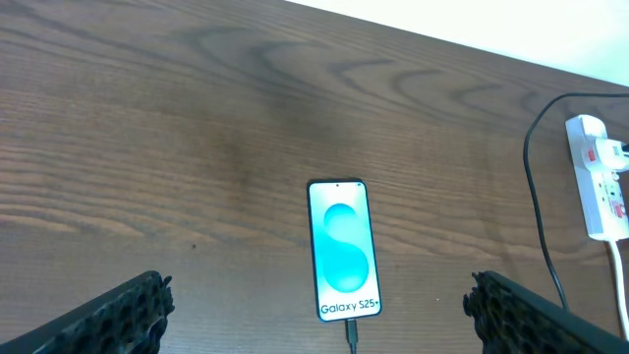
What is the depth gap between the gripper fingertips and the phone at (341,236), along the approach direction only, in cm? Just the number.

23.5

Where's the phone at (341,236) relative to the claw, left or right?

right

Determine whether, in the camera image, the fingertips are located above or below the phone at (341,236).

below

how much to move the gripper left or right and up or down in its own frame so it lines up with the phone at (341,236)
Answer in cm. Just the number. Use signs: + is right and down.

[2.9, 15.4]

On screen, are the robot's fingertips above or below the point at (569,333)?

above

